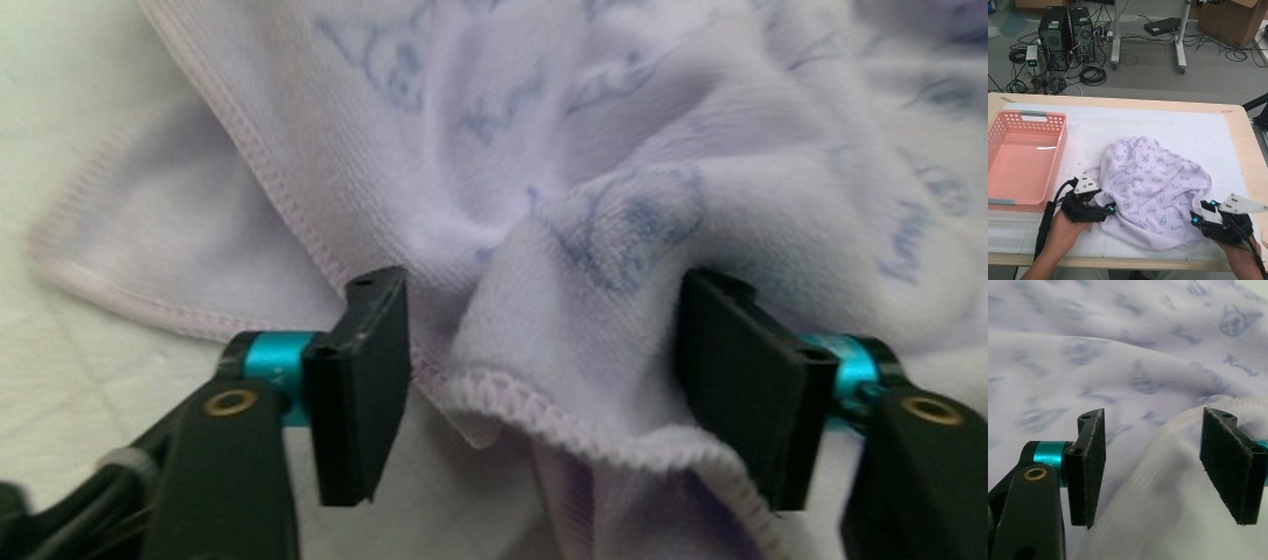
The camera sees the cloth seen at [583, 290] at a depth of 3.6 in.
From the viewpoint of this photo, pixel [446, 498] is 4.1 in away.
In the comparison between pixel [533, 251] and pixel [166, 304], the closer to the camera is pixel [533, 251].
